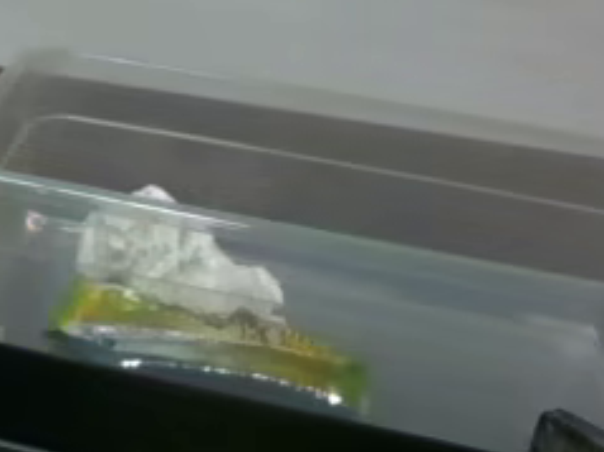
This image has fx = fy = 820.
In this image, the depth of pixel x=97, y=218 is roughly 32 cm.
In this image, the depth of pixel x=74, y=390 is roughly 29 cm.
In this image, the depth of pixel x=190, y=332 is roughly 34 cm.
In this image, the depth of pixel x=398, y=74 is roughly 61 cm.
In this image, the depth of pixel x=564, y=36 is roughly 60 cm.
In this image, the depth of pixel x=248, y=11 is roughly 57 cm.
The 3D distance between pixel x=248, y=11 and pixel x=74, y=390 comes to 36 cm.
